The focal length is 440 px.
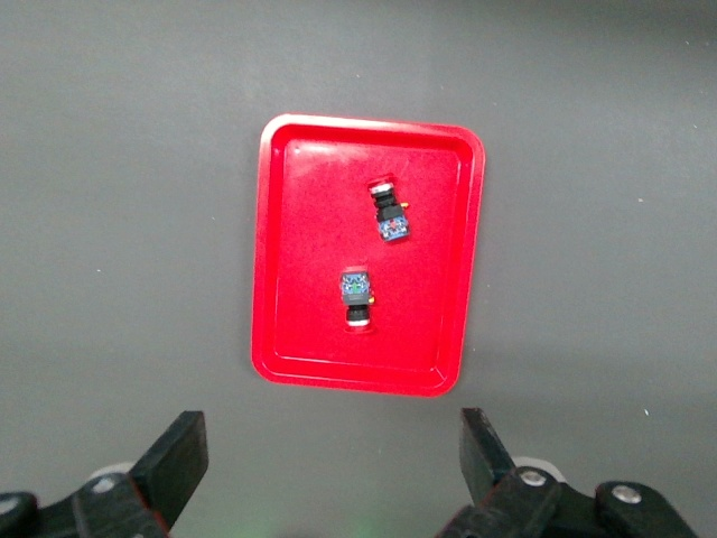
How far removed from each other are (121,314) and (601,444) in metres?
0.667

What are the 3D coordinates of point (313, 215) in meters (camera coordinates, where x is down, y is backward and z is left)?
(-0.073, -0.546, 0.061)

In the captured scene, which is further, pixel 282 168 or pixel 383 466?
pixel 383 466

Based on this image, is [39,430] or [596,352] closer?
[596,352]

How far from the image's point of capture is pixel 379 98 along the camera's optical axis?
52.1 cm

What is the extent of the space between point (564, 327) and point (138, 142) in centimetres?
58.9

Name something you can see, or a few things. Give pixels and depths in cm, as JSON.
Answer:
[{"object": "red tray", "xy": [269, 247], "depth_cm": 53.8}]

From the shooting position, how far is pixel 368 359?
22.56 inches

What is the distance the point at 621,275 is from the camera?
545 millimetres

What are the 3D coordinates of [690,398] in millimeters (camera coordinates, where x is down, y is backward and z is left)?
(164, -567, -433)

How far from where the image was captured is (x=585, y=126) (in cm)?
51.9

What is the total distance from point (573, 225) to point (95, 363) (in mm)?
653

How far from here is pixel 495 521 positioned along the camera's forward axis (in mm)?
85

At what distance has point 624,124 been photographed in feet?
1.695

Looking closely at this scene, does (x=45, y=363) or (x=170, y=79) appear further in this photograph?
(x=45, y=363)

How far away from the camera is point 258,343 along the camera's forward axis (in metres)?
0.553

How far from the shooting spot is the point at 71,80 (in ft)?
1.737

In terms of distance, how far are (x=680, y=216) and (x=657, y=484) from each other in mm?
362
